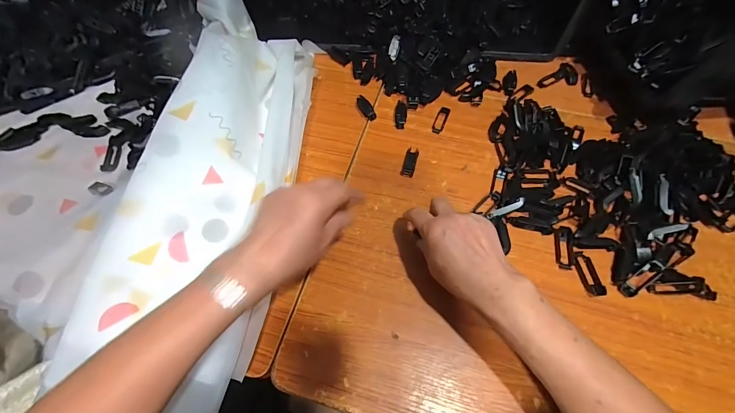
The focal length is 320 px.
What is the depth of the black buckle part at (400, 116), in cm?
51.7
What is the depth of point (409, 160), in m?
0.473
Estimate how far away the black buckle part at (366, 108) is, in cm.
52.6
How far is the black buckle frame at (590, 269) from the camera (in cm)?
38.8
